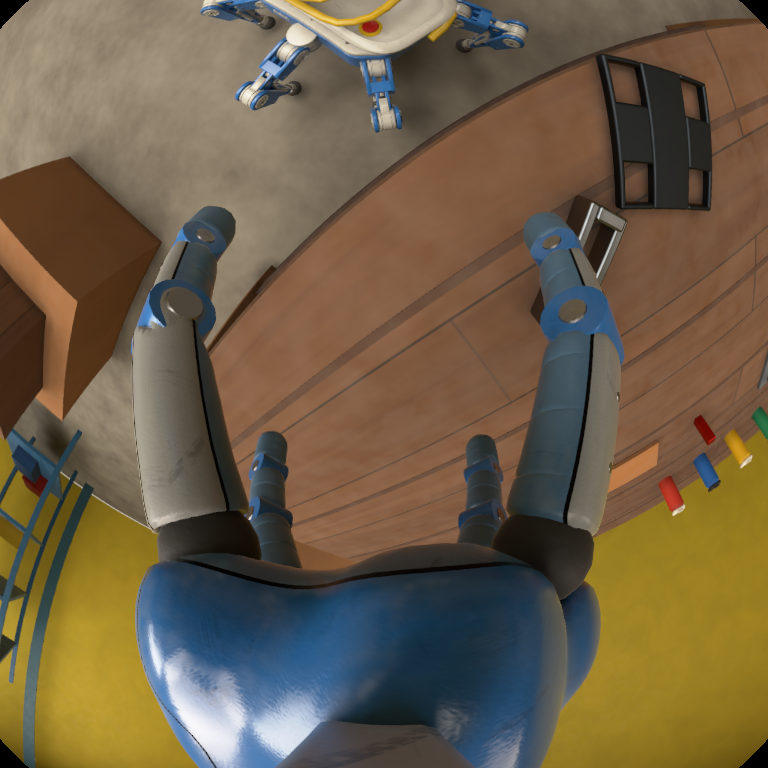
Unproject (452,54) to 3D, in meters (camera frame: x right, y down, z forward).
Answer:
(0.190, -0.913, 0.514)

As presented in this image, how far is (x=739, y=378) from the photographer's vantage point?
1.082 feet

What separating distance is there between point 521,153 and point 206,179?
0.989m

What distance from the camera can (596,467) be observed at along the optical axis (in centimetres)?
4.2

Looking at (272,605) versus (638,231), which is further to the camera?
(638,231)

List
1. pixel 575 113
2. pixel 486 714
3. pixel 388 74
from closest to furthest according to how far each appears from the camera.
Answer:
pixel 486 714
pixel 575 113
pixel 388 74

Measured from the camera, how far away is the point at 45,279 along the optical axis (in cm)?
45.5

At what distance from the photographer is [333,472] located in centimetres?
44.1

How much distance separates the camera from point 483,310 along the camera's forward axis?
271 mm

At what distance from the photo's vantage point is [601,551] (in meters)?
2.772

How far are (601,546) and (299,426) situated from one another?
4.121 metres

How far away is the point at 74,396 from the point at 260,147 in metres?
1.219

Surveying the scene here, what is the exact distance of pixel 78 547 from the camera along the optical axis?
6.432ft

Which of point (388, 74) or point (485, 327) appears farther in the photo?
point (388, 74)

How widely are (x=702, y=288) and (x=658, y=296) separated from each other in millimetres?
89

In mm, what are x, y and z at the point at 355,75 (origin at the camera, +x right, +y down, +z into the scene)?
(-78, -847, 567)

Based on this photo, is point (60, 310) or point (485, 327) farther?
point (60, 310)

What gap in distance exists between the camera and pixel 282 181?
0.776 meters

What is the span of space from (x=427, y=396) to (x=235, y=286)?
94.8cm

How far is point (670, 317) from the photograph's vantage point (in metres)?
0.263

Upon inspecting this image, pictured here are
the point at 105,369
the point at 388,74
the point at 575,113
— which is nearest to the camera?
the point at 575,113

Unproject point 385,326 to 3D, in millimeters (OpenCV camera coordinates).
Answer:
(1, -52, 282)

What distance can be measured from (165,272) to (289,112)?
0.962 meters
